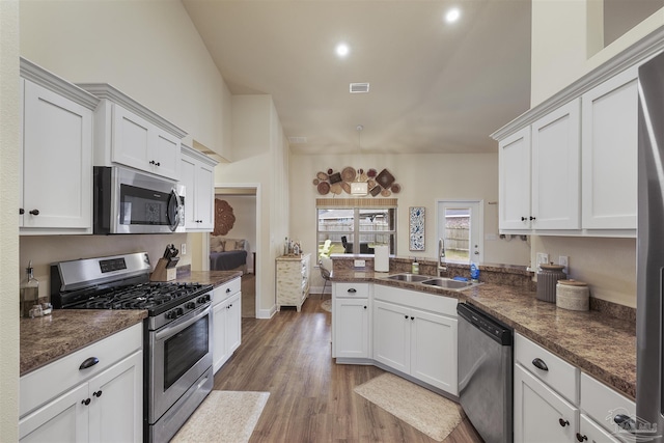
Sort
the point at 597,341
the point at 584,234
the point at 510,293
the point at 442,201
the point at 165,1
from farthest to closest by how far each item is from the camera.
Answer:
the point at 442,201 → the point at 165,1 → the point at 510,293 → the point at 584,234 → the point at 597,341

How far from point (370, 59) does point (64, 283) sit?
3.70 meters

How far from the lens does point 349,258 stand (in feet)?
11.2

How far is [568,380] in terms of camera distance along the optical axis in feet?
3.88

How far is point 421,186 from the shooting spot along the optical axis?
6.61 m

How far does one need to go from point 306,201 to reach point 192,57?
372 cm

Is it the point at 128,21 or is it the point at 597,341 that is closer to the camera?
the point at 597,341

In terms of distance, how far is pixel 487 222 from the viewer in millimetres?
6520

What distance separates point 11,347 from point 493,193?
7.42m

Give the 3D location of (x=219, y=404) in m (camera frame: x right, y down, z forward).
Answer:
(-0.91, 1.47, 2.29)

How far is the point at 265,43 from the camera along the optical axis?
11.1 feet

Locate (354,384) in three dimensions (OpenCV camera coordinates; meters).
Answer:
(0.20, 1.48, 2.58)

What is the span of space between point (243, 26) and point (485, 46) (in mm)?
2763

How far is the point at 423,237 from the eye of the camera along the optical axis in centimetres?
652

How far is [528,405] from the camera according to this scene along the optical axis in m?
1.45

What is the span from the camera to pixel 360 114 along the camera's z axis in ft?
16.2

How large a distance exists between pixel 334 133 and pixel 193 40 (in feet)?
9.35

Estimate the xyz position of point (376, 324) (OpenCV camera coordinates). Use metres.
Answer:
(0.44, 1.02, 2.83)

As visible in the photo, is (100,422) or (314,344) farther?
(314,344)

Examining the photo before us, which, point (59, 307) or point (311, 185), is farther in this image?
point (311, 185)

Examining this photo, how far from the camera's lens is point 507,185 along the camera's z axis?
2.17m

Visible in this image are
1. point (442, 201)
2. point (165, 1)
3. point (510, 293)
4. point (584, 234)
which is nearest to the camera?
point (584, 234)

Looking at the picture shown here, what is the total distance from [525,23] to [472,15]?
1.95ft
